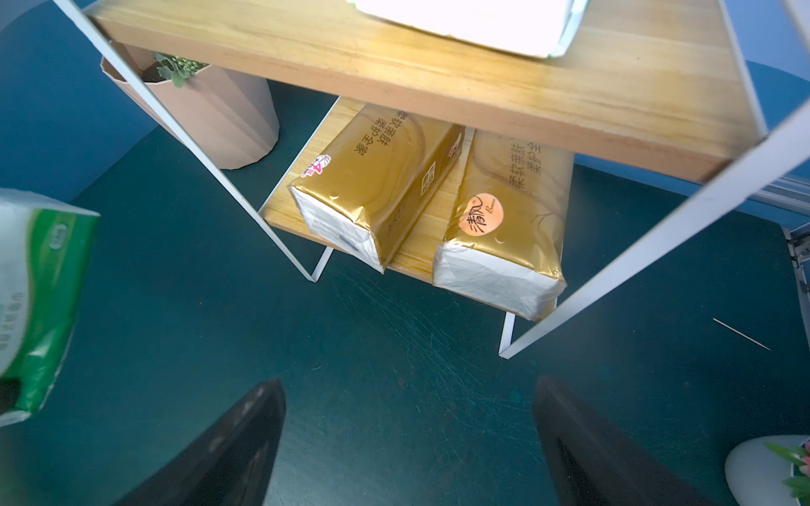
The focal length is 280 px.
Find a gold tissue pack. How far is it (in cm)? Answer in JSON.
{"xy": [499, 254], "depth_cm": 17.6}
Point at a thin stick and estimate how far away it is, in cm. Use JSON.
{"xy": [732, 329], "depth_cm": 38.0}
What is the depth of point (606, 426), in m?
0.071
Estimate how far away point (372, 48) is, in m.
0.120
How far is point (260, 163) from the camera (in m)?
0.542
